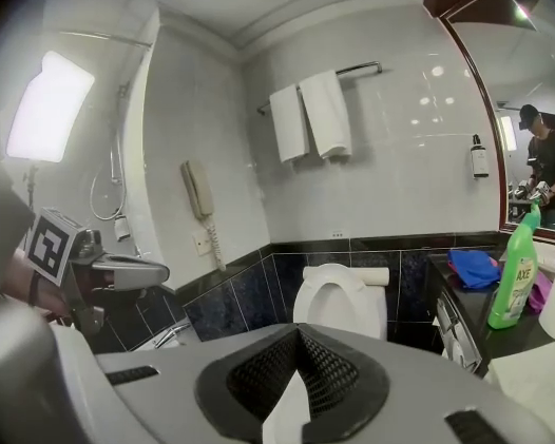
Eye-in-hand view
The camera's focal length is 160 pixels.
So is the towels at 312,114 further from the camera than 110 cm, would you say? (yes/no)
No.
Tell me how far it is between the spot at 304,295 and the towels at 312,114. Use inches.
29.3 in.
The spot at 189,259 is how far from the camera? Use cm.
54.1 cm.
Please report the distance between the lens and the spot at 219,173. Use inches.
27.7 in.
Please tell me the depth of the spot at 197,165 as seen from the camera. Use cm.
56.1 cm.
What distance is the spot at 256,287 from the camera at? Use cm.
79.9 cm.
